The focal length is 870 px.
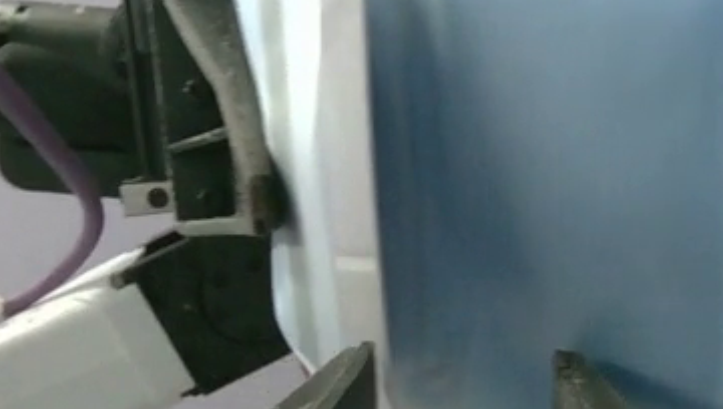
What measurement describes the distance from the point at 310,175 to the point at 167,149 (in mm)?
102

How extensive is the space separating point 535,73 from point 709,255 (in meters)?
0.036

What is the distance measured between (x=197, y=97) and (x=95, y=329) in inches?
5.13

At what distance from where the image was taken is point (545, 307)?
13.6 cm

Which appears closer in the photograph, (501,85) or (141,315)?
(501,85)

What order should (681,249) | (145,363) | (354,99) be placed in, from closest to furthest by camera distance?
(681,249) < (354,99) < (145,363)

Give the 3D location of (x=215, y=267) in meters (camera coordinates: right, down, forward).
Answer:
(-0.052, 0.024, 0.330)

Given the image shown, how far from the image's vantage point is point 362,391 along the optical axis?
5.30 inches

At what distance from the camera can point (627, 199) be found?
121mm

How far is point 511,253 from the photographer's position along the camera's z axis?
0.136 m

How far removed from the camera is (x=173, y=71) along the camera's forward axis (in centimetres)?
24.9

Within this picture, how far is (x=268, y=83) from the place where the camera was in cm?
17.9

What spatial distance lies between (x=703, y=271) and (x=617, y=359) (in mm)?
22

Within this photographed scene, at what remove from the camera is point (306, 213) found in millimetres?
164

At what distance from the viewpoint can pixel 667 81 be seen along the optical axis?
0.112 metres

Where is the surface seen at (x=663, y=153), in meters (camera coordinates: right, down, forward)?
(0.041, -0.007, 0.115)

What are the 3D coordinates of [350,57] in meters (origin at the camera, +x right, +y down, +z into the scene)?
(-0.001, -0.023, 0.138)

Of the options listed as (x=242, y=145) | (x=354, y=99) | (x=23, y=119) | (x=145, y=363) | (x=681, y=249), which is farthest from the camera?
(x=145, y=363)

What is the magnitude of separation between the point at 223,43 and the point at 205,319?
5.91 inches

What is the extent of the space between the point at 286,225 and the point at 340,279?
0.111ft

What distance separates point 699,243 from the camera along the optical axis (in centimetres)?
11.6

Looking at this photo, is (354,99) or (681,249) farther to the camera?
(354,99)

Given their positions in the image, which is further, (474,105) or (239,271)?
(239,271)
